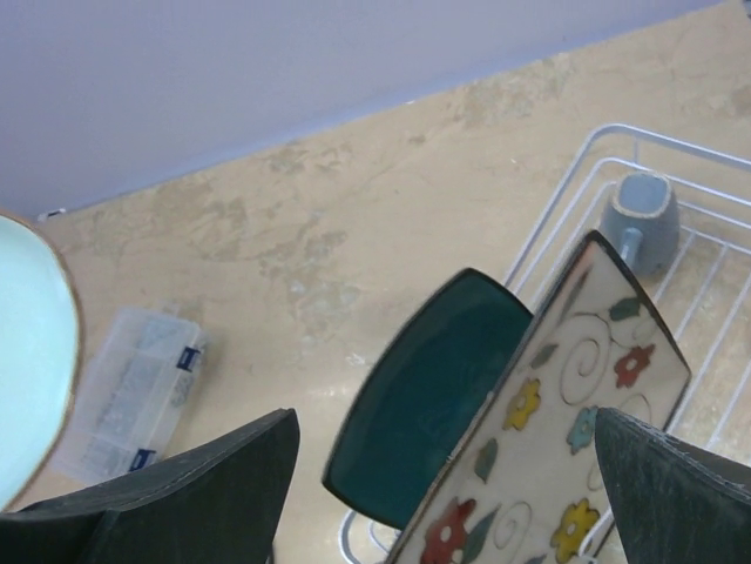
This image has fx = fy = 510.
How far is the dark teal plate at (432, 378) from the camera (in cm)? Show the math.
Physical span ≈ 17.7 cm
Opposite edges: (351, 507), (494, 281)
Span in pixels = √((494 - 351)² + (507 - 281)²) = 267 px
Distance = focal length × physical span / span in pixels = 510 × 17.7 / 267 = 33.8 cm
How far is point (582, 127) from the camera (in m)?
0.58
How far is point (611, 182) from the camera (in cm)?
53.6
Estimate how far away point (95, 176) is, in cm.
79.5
